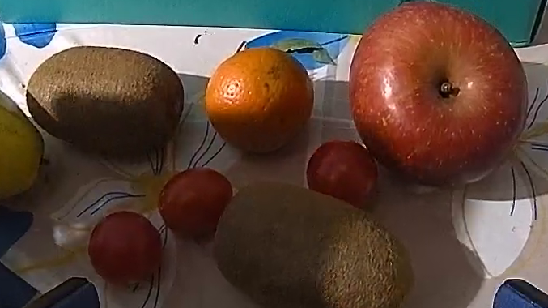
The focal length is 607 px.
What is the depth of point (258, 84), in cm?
22.0
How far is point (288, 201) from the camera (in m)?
0.200
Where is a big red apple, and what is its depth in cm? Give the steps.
Pixel: (438, 101)
Edge pixels: (438, 3), (438, 185)
Size in pixels = 185 - 3 = 182 px
True size ≈ 6.4 cm
Depth = focal length · true size / size in pixels = 607 · 6.4 / 182 = 21.3 cm
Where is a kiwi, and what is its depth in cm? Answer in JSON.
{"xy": [311, 259], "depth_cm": 18.6}
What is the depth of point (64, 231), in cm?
23.3
